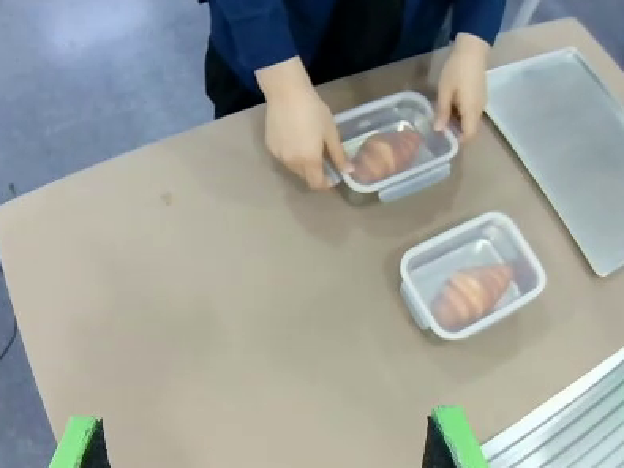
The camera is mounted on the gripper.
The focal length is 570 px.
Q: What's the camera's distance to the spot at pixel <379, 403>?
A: 706 mm.
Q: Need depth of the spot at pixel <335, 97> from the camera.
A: 916 mm.
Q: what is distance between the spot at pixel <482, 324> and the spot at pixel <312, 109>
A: 350 mm.
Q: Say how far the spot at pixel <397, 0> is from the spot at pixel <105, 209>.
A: 524 mm.
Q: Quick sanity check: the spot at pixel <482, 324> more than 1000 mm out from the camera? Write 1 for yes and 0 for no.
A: 0
